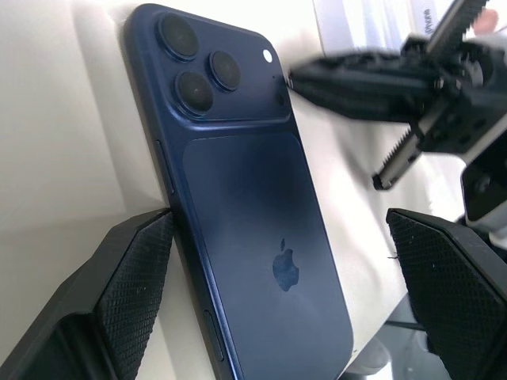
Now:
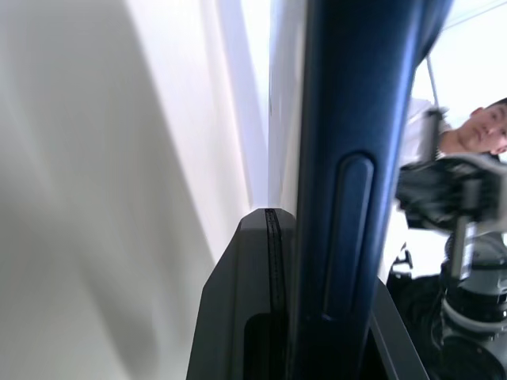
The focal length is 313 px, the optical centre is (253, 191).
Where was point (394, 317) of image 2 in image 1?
on the gripper
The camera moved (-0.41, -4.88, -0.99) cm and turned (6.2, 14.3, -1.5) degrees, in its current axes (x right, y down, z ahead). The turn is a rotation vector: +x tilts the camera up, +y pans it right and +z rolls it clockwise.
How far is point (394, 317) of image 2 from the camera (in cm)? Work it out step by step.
In image 1: it moves with the camera, so can't triangulate
Depth: about 6.3 cm
